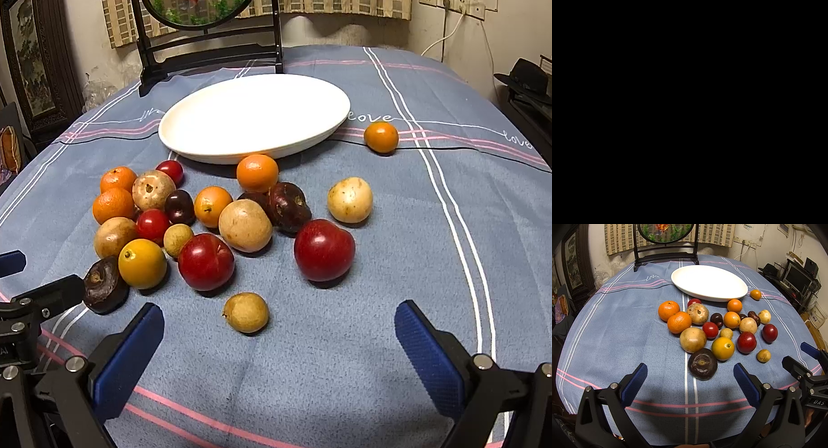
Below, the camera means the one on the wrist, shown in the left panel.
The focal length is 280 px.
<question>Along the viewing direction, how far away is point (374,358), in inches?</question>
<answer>6in</answer>
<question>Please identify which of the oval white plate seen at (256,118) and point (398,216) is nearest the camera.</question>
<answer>point (398,216)</answer>
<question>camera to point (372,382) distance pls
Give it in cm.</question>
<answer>13cm</answer>
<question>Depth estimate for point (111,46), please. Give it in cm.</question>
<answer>105cm</answer>
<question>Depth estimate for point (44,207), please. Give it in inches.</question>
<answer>12in</answer>
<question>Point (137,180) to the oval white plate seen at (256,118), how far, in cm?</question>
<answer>19cm</answer>
